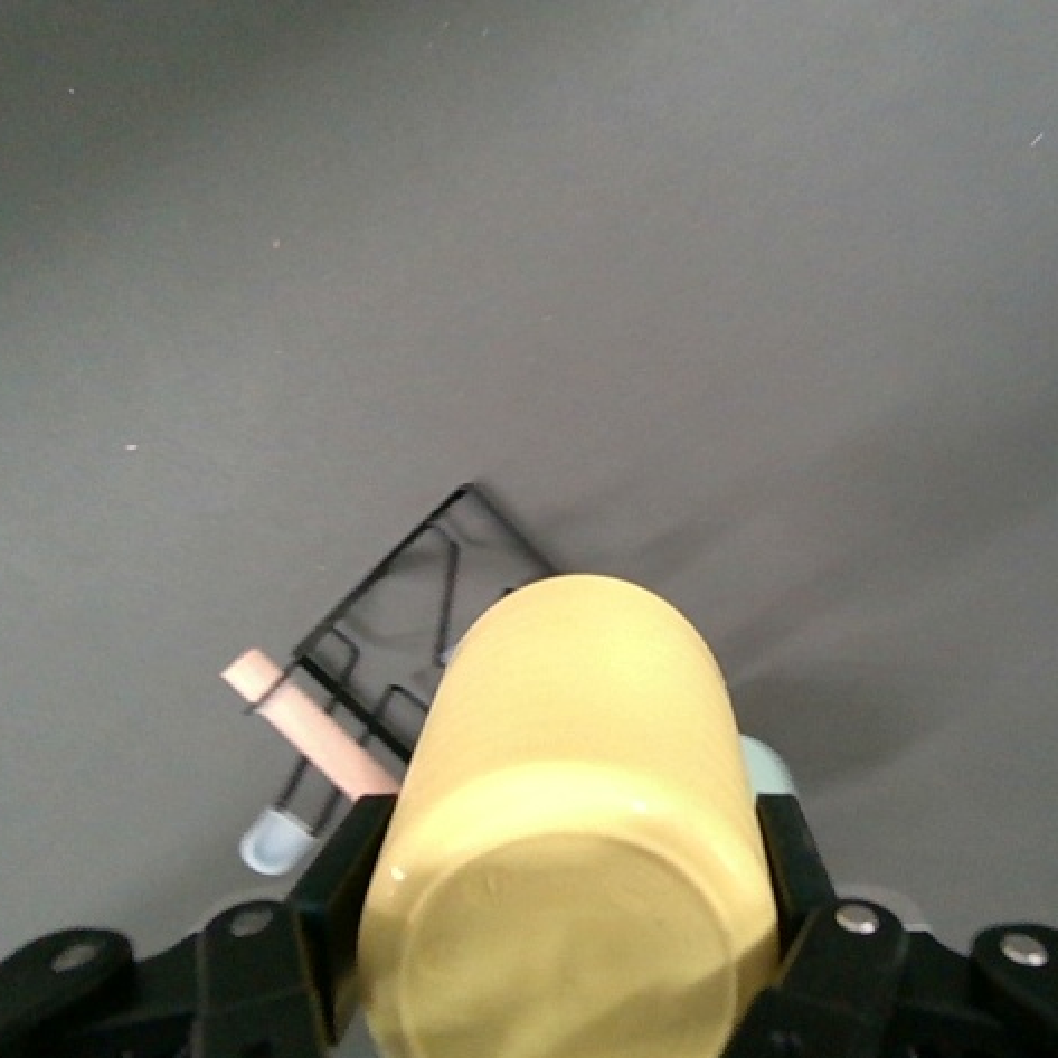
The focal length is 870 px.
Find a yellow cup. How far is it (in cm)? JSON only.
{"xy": [569, 915], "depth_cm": 11.6}
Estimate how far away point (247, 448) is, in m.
0.44
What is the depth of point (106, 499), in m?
0.44
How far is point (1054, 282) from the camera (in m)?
0.44
